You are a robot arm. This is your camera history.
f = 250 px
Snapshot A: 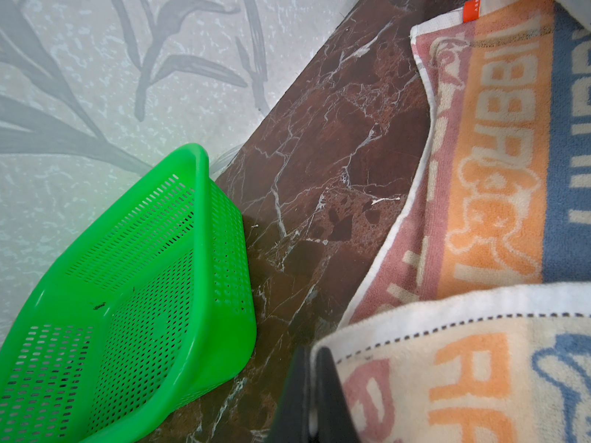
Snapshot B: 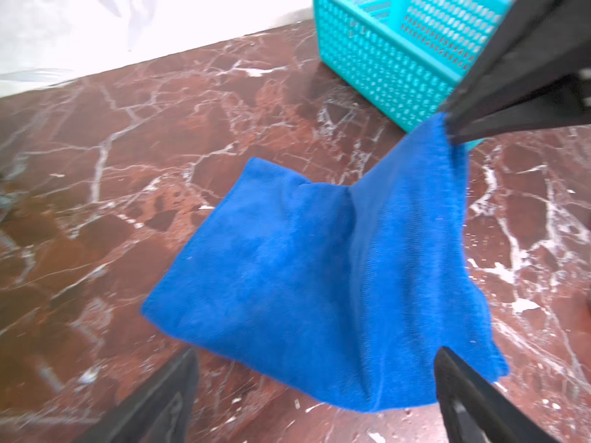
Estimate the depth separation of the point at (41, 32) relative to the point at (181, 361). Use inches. 10.3 in.
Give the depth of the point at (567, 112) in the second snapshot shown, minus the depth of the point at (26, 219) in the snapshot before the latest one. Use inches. -10.7 in.
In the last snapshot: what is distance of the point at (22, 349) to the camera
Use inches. 8.2 in.
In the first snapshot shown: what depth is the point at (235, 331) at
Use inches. 8.4 in.
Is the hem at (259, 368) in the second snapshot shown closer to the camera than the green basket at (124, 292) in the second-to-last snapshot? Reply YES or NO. YES.
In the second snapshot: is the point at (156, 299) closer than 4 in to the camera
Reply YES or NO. NO.
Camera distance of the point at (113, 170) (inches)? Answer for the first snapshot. 15.8 in.
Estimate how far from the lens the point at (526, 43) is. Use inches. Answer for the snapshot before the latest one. 8.1 in.
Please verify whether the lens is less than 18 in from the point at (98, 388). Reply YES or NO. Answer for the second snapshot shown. YES.
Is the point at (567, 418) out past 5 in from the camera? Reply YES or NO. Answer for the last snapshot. YES.
